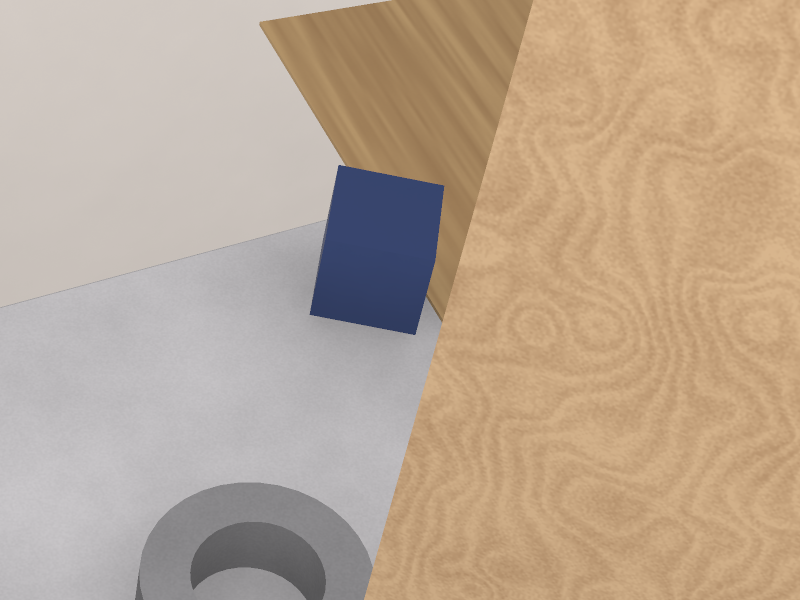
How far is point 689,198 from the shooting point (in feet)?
0.856

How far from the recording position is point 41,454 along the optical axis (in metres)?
0.499

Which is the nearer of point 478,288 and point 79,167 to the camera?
point 478,288

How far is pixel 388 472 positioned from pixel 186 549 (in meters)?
0.071

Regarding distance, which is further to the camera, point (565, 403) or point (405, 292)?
point (405, 292)

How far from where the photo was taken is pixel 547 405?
296 mm

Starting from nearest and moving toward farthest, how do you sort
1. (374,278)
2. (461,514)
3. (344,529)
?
(461,514) → (344,529) → (374,278)

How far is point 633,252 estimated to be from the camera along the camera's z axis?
0.888 ft

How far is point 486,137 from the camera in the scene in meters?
0.610

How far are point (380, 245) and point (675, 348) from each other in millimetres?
252

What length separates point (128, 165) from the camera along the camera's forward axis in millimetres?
1008

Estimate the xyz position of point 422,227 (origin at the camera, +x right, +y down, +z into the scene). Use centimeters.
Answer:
(0.6, -2.0, 53.4)

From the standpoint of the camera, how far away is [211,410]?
1.701 ft

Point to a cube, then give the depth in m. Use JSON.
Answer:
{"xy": [378, 250], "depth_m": 0.526}

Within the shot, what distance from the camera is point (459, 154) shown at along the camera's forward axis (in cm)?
60.2

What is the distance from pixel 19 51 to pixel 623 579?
654 millimetres

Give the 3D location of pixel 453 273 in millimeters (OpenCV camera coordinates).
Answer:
(15, -8, 567)

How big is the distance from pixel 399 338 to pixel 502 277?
0.266 meters
